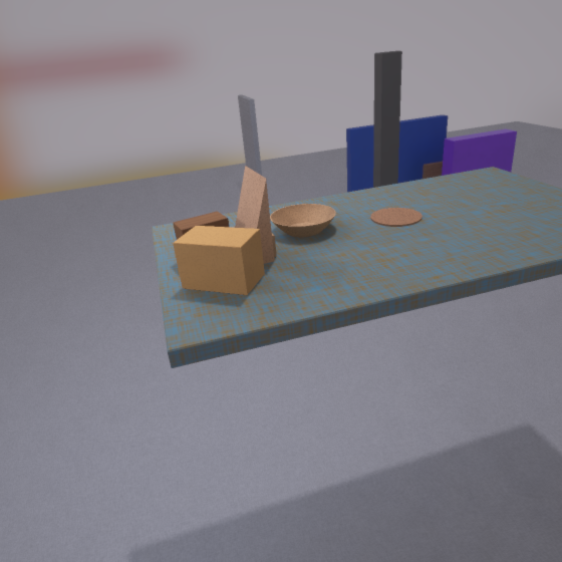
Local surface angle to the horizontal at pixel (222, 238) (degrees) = 0 deg
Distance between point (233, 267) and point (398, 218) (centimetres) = 41 centimeters
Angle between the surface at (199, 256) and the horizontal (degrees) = 90 deg
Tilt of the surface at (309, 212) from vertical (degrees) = 41 deg
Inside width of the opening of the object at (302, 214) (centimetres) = 13 centimeters
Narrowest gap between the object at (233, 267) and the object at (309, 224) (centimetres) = 14 centimeters
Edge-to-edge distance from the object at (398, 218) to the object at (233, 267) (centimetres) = 29 centimeters
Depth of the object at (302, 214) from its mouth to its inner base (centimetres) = 3 centimeters
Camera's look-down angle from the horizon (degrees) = 28 deg
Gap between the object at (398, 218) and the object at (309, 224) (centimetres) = 8 centimeters
